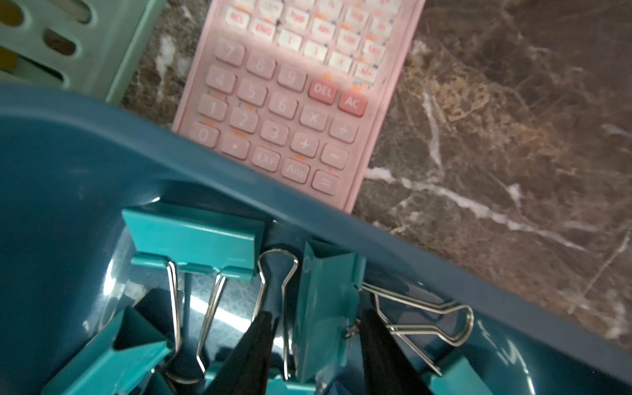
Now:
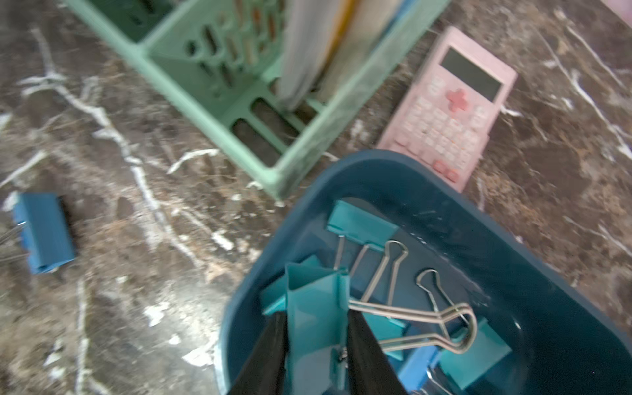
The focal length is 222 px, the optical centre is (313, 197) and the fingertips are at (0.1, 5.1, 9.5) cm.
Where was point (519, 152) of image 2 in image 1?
[505, 17]
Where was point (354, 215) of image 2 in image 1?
[174, 230]
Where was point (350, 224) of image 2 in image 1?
[176, 246]
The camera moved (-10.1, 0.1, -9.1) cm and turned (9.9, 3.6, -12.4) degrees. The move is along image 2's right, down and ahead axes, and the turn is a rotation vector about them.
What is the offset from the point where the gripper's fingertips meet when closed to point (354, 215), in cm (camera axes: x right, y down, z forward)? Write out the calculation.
In image 1: (174, 230)
Lens distortion: small
With the camera's turn undone = (174, 230) rotated by (-9.9, -3.6, 12.4) degrees = (141, 238)
Parallax in x = 141 − 354 = -213 px
Pixels from centre = 141 − 313 = -172 px
Depth = (focal length × move right − pixels from centre × move ahead) / parallax = (222 × (-10.1) − (-172) × (-9.1)) / (-213) = (-2242.2 − 1565.2) / (-213) = -3807.4 / (-213) = 17.9 cm
Right of the camera ≈ 3.3 cm
Down from the camera ≈ 1.3 cm
From the fingertips = (right, down, depth) − fingertips = (3.3, 1.3, 17.9) − (0.1, 5.1, 9.5) = (3.2, -3.8, 8.4) cm
Between the fingers? no
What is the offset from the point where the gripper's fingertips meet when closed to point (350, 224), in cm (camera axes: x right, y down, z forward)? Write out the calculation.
In image 1: (176, 246)
Lens distortion: small
With the camera's turn undone = (176, 246) rotated by (-9.9, -3.6, 12.4) degrees = (137, 255)
Parallax in x = 137 − 350 = -213 px
Pixels from centre = 137 − 313 = -176 px
Depth = (focal length × move right − pixels from centre × move ahead) / parallax = (222 × (-10.1) − (-176) × (-9.1)) / (-213) = (-2242.2 − 1601.6) / (-213) = -3843.8 / (-213) = 18.0 cm
Right of the camera ≈ 3.0 cm
Down from the camera ≈ 2.0 cm
From the fingertips = (right, down, depth) − fingertips = (3.0, 2.0, 18.0) − (0.1, 5.1, 9.5) = (2.9, -3.1, 8.5) cm
Between the fingers? no
